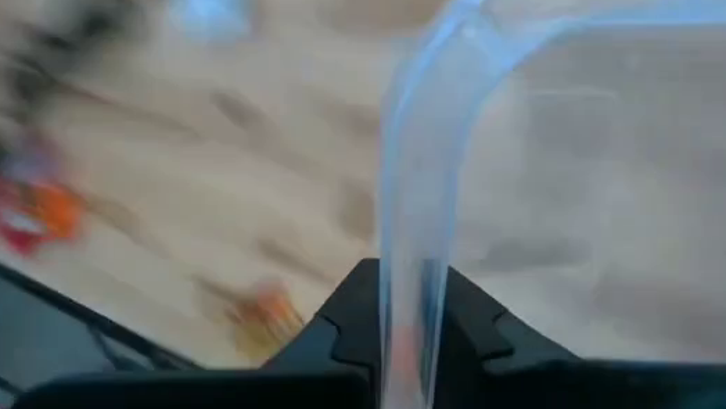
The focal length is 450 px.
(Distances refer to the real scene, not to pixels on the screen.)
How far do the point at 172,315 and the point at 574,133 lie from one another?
39.5 cm

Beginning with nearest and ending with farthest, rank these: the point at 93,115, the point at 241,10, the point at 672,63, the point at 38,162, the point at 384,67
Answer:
the point at 672,63
the point at 384,67
the point at 241,10
the point at 93,115
the point at 38,162

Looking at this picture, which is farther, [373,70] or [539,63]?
[373,70]

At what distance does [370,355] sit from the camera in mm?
64

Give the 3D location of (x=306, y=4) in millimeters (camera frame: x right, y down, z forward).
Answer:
(-41, -147, 329)

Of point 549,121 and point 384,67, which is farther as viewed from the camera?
point 384,67

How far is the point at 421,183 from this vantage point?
324mm

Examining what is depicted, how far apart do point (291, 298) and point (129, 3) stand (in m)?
0.299

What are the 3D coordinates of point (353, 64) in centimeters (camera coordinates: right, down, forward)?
(-0.7, -10.1, 32.4)

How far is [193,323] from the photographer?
43.9 centimetres

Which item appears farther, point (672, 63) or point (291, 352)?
point (672, 63)

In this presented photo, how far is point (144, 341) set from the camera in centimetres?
47.4

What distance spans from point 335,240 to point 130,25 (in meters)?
0.269

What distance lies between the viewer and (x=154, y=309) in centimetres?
45.8

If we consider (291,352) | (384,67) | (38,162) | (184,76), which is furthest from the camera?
(38,162)

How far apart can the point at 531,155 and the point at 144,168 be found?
0.343m

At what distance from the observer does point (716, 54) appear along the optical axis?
0.246 metres

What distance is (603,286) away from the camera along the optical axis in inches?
11.44

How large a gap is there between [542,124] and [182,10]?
0.300m

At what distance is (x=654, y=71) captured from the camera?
0.258 metres

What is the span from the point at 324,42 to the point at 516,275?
0.704 ft

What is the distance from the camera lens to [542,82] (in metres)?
0.281

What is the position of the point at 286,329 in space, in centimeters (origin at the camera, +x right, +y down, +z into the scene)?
(-6.8, 10.9, 39.6)
